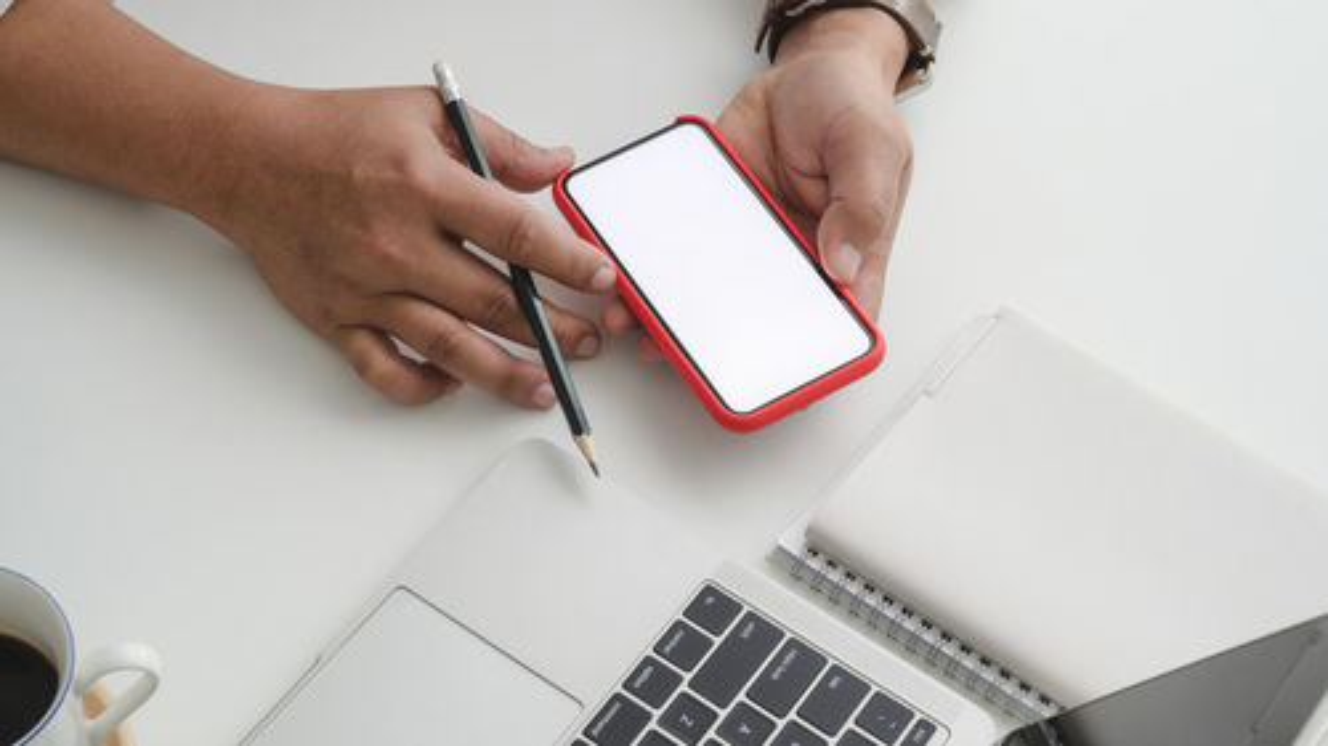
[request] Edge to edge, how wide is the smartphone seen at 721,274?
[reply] roughly 82 mm
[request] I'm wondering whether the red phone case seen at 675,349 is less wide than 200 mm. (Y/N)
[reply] Y
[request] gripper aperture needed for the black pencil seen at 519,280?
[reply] roughly 8 mm
